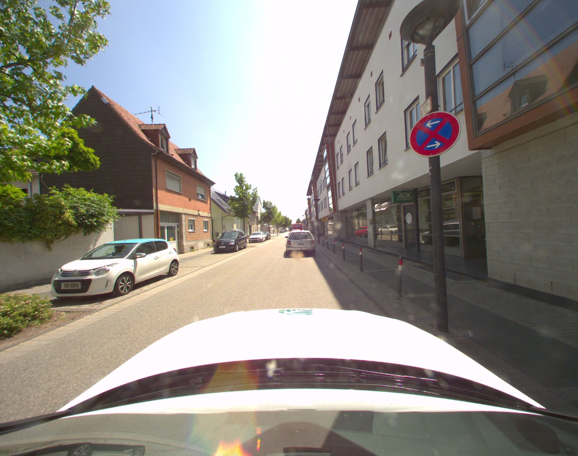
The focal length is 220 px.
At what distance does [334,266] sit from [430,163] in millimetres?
4706

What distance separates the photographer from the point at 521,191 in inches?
159

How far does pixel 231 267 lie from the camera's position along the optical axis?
369 inches

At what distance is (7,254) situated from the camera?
6.78m

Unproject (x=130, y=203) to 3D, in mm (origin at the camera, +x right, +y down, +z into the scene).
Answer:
(-10357, -1442, 13774)

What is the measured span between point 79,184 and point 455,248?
817 inches

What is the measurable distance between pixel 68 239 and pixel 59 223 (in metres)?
1.07

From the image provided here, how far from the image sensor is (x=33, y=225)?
23.7 feet

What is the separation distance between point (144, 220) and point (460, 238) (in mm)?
16655

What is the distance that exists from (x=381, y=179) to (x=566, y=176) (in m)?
7.21

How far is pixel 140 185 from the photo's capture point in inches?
541

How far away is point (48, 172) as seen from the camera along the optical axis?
490 centimetres

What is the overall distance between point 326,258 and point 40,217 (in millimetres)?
10933

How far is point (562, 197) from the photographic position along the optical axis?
11.1ft

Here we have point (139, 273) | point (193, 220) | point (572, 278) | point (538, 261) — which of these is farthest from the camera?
point (193, 220)

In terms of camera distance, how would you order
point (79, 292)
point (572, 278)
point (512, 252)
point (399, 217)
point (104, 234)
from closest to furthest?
point (572, 278)
point (512, 252)
point (79, 292)
point (104, 234)
point (399, 217)

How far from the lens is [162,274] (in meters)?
7.50

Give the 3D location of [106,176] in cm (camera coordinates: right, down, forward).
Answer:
(-1187, -313, 1372)

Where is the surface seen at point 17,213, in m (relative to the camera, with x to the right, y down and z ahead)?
(-8.66, -0.40, 6.81)

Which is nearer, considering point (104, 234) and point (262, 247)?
point (104, 234)

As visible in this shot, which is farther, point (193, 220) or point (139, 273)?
point (193, 220)

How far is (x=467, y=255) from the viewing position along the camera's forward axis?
25.3ft
